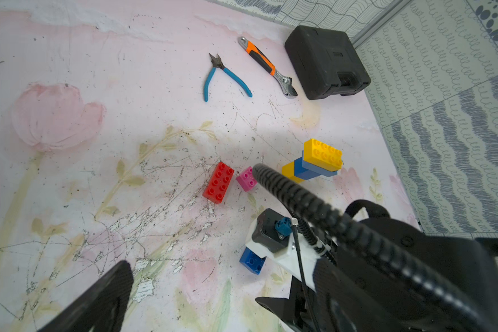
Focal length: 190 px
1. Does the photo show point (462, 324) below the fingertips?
yes
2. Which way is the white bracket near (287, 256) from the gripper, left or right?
right
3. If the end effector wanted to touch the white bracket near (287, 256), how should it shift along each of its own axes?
right by 6.8 cm; down by 8.7 cm; forward by 7.6 cm
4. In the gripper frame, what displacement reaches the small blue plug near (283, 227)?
right by 6.6 cm; down by 6.5 cm; forward by 9.4 cm
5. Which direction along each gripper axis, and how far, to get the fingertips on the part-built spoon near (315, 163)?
right by 15.4 cm; down by 5.4 cm; forward by 22.0 cm
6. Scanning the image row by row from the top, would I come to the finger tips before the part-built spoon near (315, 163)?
no
